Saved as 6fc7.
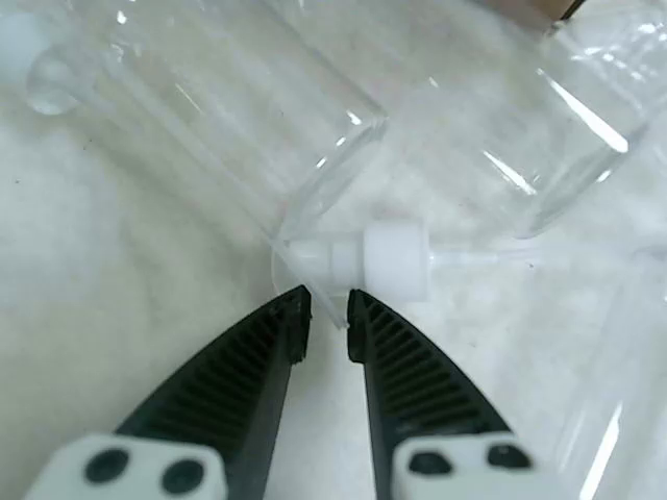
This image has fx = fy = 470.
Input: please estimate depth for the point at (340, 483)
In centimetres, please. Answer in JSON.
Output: {"estimate_cm": 14.9}
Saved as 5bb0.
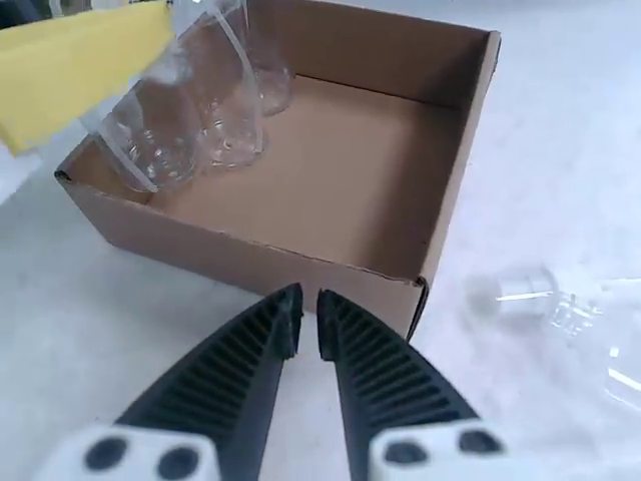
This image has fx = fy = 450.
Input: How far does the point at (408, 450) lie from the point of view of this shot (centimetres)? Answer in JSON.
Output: {"estimate_cm": 7.5}
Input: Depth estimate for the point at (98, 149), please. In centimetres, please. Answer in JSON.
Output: {"estimate_cm": 20.2}
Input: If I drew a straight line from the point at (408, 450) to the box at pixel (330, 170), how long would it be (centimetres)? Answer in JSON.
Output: {"estimate_cm": 18.9}
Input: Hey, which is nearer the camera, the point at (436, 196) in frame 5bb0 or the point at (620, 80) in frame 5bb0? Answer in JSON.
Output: {"estimate": "point at (436, 196) in frame 5bb0"}
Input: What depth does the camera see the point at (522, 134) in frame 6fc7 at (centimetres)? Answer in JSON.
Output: {"estimate_cm": 17.6}
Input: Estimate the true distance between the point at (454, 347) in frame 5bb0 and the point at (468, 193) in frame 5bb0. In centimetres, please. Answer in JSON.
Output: {"estimate_cm": 8.6}
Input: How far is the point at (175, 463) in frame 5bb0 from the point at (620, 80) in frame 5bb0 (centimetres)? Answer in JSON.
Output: {"estimate_cm": 33.1}
